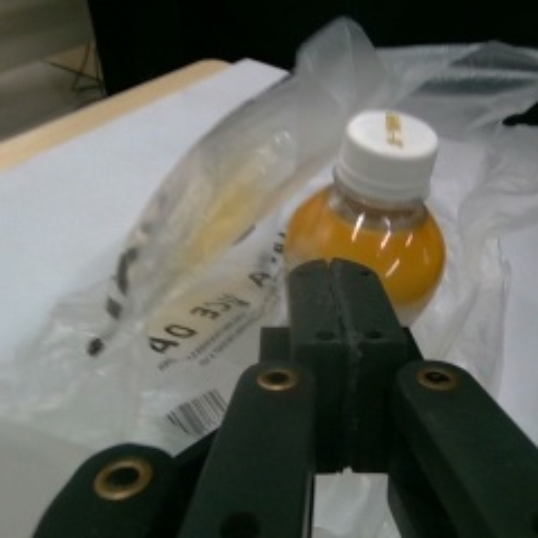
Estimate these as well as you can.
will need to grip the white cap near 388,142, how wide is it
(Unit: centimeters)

The white cap near 388,142: about 2.9 cm.

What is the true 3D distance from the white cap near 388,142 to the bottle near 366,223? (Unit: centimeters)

I get 2.8 cm.

